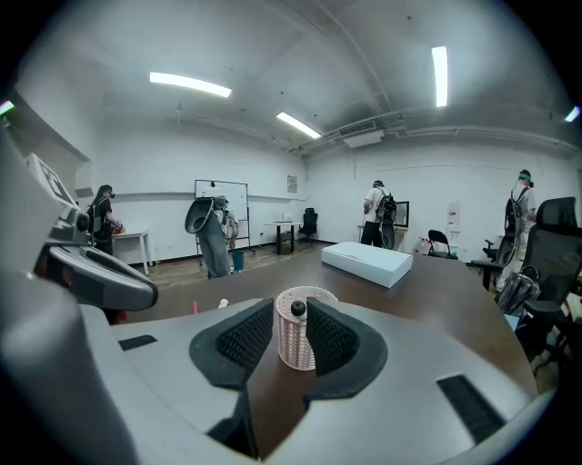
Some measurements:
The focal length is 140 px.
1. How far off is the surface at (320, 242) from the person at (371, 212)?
2.7 metres
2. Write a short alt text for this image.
A gripper reaches toward a small pink basket on a table in a bright room with people in the background.
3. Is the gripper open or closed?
Open
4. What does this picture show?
A wide-angle view from a gripper over a dark table holding a pink woven basket and a pale blue box, with several people standing around a white-walled room behind it.
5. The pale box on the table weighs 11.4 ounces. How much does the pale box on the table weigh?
11.4 ounces
